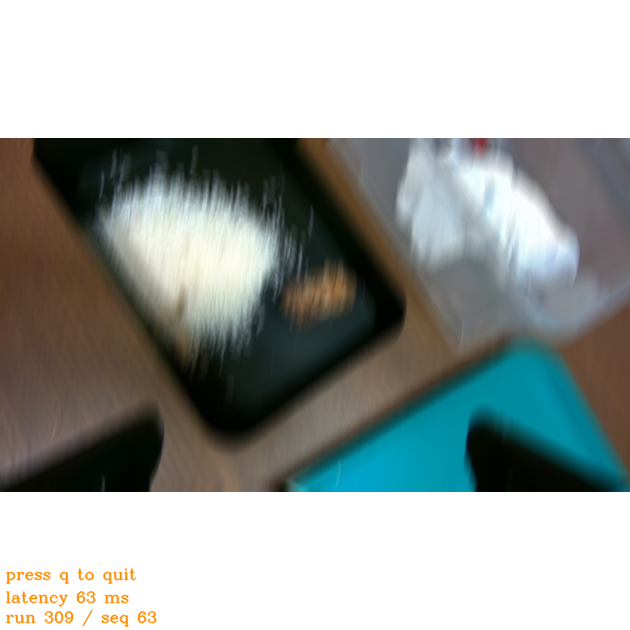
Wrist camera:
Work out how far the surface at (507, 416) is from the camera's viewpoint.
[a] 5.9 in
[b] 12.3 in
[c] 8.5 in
b
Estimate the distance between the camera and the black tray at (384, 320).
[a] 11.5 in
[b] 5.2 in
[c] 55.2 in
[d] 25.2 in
a
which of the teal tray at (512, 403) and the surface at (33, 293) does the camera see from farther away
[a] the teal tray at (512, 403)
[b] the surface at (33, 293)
a
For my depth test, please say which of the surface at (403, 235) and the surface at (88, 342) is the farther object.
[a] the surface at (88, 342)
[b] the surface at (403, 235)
b
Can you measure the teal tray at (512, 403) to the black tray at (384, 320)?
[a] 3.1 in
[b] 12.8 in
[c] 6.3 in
c
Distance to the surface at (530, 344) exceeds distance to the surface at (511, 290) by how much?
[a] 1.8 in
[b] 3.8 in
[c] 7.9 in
b
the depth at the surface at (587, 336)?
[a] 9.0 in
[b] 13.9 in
b
